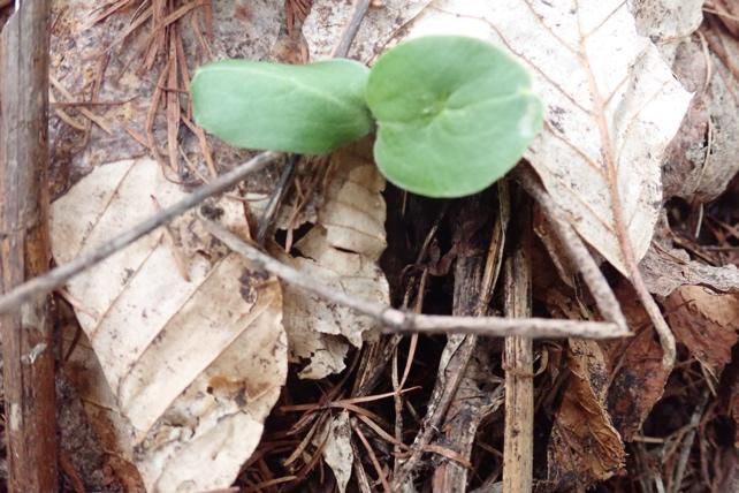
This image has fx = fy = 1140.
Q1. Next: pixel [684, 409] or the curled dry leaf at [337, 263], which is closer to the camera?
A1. The curled dry leaf at [337, 263].

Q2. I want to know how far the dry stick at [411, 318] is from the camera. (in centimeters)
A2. Around 17.7 cm.

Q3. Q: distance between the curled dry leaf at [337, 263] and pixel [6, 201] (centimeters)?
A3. Around 5.9 cm.

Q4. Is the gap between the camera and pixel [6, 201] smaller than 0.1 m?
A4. Nope.

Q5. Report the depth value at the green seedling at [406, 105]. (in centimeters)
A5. Around 18.8 cm.

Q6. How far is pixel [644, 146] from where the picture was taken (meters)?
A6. Around 0.207 m.

